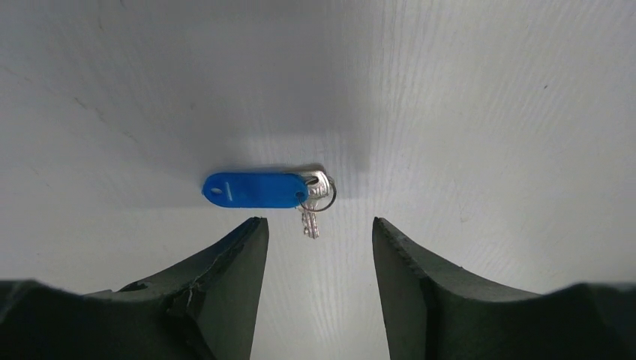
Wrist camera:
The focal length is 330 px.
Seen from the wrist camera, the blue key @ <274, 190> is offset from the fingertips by 0.021 m to the left.
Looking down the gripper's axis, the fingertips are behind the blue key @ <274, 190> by 0.015 m.
